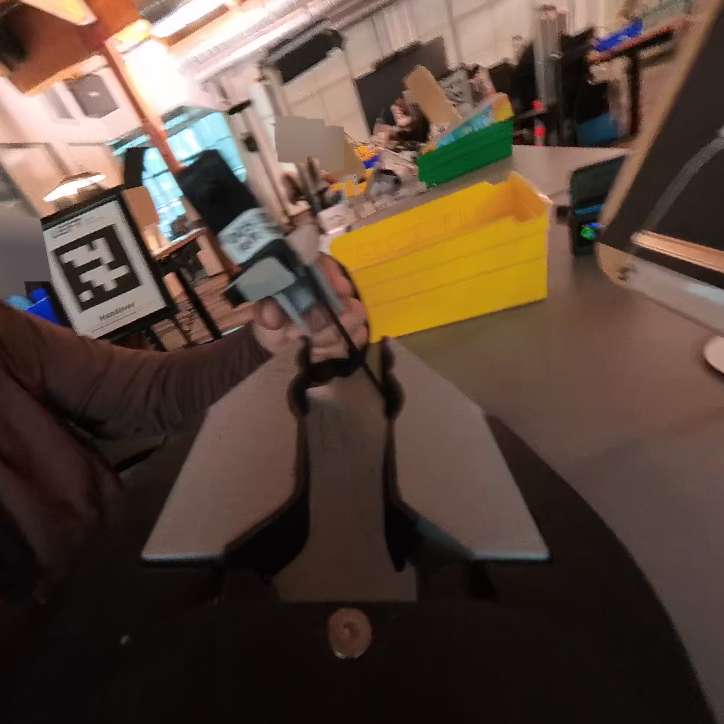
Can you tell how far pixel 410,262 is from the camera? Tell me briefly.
Approximately 16.2 in.

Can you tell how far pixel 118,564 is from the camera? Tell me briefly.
Approximately 2.3 in.

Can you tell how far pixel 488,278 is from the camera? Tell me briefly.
Approximately 16.3 in.

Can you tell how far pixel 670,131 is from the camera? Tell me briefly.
Approximately 9.4 in.

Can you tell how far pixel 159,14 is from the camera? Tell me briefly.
Approximately 143.6 in.

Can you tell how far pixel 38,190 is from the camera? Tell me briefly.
Approximately 166.0 in.

